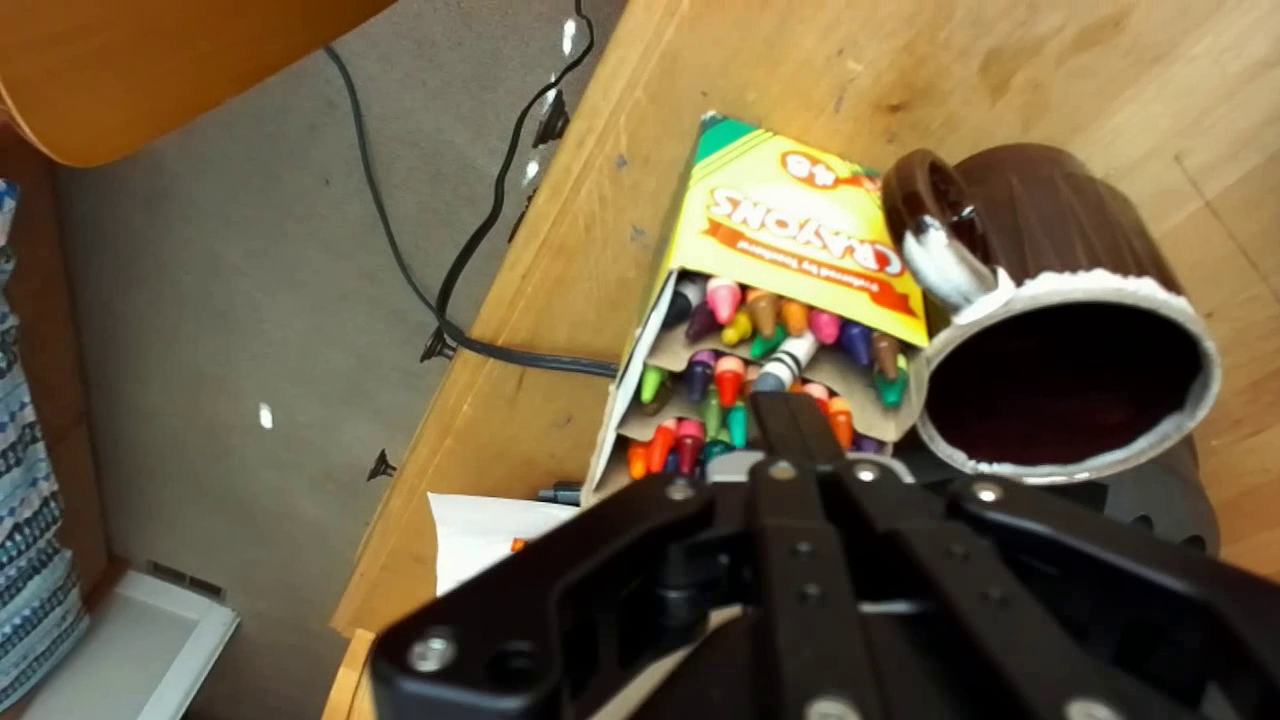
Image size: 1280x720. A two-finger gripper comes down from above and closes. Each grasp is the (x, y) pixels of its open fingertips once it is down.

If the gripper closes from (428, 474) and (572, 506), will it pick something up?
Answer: Yes

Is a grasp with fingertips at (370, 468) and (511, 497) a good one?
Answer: No

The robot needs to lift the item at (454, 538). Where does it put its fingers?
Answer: [[419, 489], [558, 525]]

